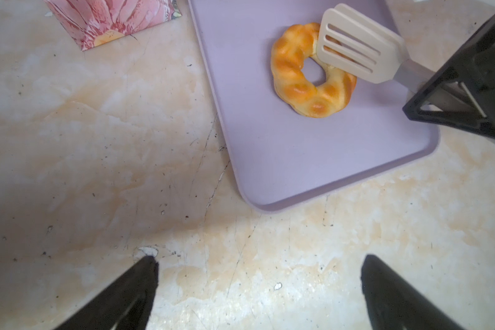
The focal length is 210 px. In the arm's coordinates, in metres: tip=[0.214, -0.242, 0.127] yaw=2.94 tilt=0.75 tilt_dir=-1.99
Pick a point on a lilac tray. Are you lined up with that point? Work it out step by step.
Lilac tray: at (295, 158)
Where the gripper would land if lowered straight down: (233, 237)
Error right in the picture ≈ 0.066 m
Error up in the picture ≈ 0.076 m
Picture right, in the arm's axes = (cos(yaw), sin(yaw)) = (cos(2.94), sin(2.94)) = (-0.980, 0.200)
Picture up, in the arm's axes = (-sin(yaw), cos(yaw)) = (-0.200, -0.980)
Move = error right * picture right + error up * picture up = 0.066 * (-0.980, 0.200) + 0.076 * (-0.200, -0.980) = (-0.080, -0.061) m
Target = tip + move = (0.214, -0.242) + (-0.080, -0.061) = (0.134, -0.303) m
Length of the move = sqrt((-0.080)^2 + (-0.061)^2) = 0.101 m
Lined up (within 0.02 m)? 0.101 >= 0.02, so no
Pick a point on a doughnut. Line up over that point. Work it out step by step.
Doughnut: at (292, 70)
Where the gripper would land if lowered straight down: (233, 237)
Error right in the picture ≈ 0.056 m
Error up in the picture ≈ 0.157 m
Picture right, in the arm's axes = (cos(yaw), sin(yaw)) = (cos(2.94), sin(2.94)) = (-0.980, 0.200)
Picture up, in the arm's axes = (-sin(yaw), cos(yaw)) = (-0.200, -0.980)
Move = error right * picture right + error up * picture up = 0.056 * (-0.980, 0.200) + 0.157 * (-0.200, -0.980) = (-0.086, -0.143) m
Target = tip + move = (0.214, -0.242) + (-0.086, -0.143) = (0.128, -0.385) m
Length of the move = sqrt((-0.086)^2 + (-0.143)^2) = 0.167 m
Lined up before moving (within 0.02 m)? 0.167 >= 0.02, so no
